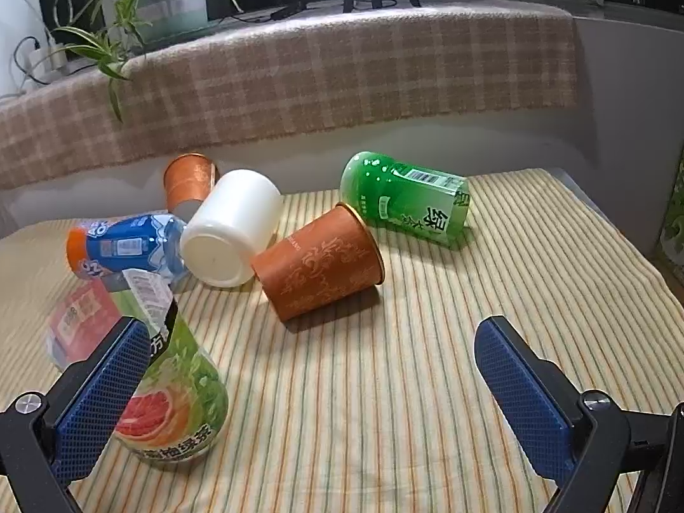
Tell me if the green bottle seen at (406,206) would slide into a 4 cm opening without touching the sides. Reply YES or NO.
NO.
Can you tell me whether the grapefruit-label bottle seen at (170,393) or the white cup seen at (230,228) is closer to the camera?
The grapefruit-label bottle.
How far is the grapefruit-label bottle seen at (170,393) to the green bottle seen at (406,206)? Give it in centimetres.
25.2 cm.
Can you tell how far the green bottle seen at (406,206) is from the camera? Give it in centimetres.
34.7 cm.
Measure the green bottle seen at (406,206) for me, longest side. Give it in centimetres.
12.6 cm.
